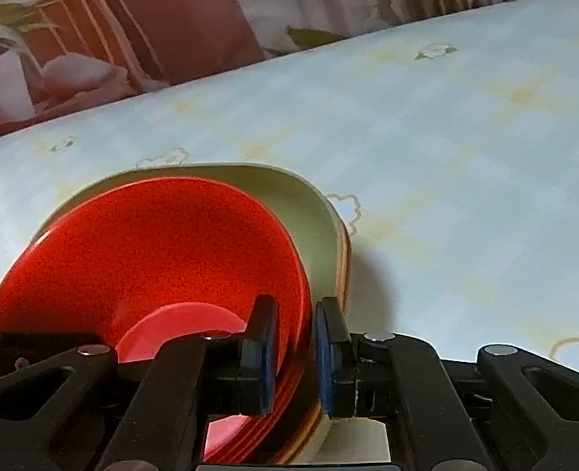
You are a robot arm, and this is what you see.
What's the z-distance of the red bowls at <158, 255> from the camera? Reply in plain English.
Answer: Measured from the camera, the red bowls at <158, 255> is 0.207 m away.
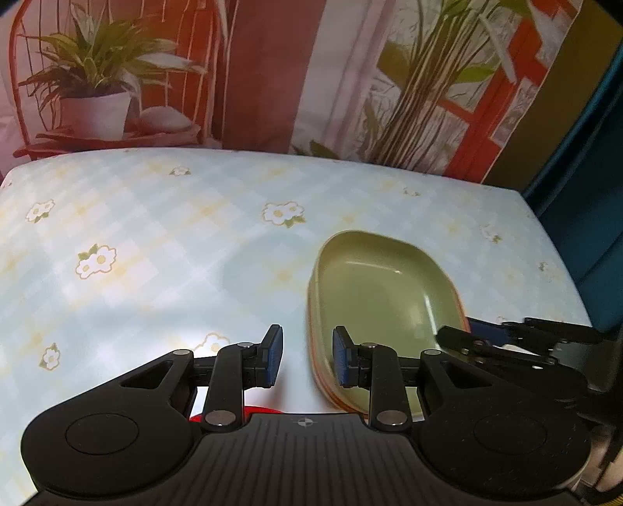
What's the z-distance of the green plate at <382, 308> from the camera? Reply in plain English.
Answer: Measured from the camera, the green plate at <382, 308> is 0.224 m away.
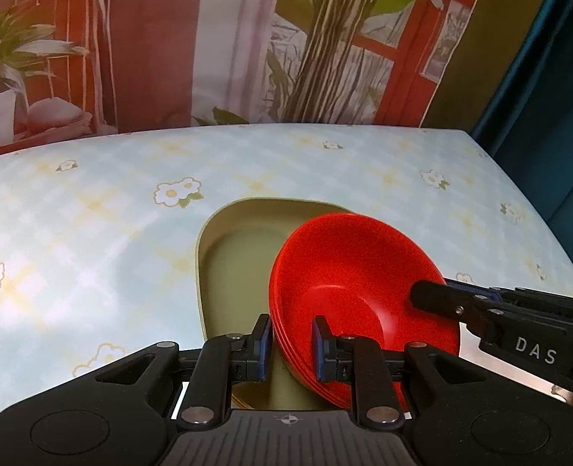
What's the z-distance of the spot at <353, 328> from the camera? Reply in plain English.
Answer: Measured from the camera, the spot at <353, 328> is 0.187 m away.
